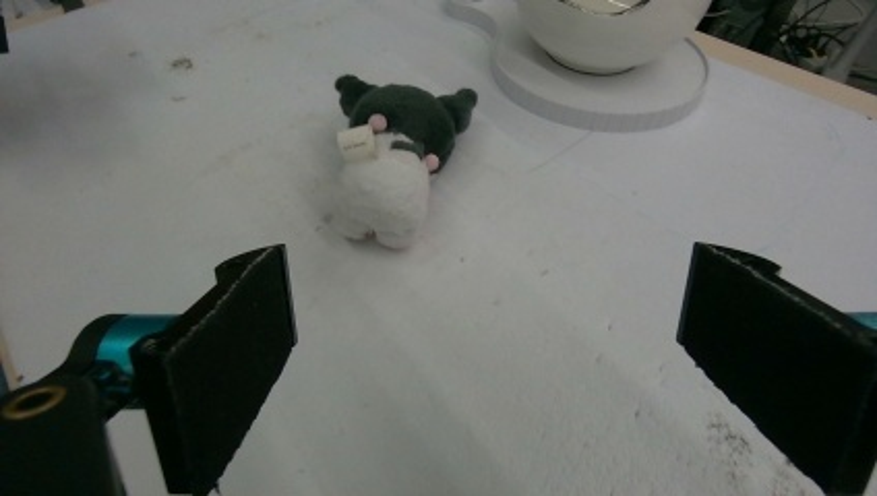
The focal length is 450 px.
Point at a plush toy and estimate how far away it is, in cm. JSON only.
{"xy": [406, 122], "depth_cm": 23.9}
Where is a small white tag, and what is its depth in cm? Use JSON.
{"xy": [356, 137], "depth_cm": 21.3}
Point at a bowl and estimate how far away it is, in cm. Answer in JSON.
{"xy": [605, 36], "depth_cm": 29.1}
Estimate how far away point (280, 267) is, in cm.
9.3
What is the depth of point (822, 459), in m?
0.07
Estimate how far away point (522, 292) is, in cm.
23.2
